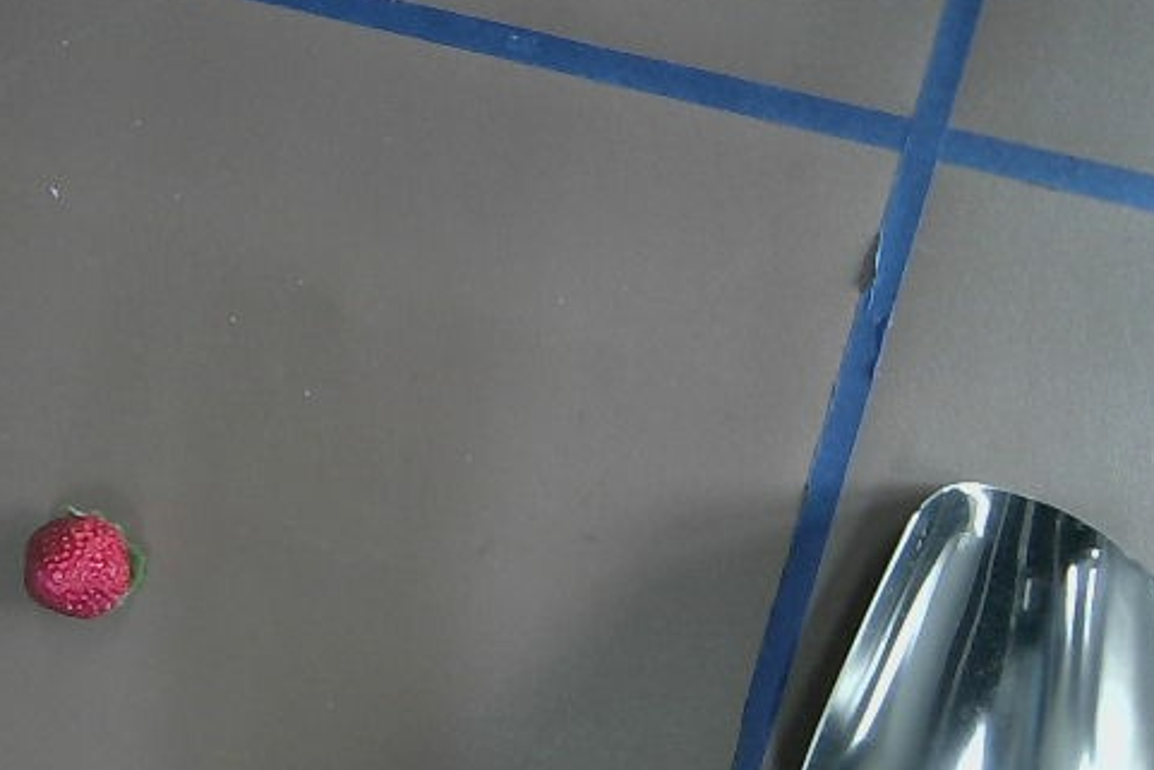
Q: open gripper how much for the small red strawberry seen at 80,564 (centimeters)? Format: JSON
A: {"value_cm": 3.4}
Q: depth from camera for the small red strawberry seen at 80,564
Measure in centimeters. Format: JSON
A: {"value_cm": 33.0}
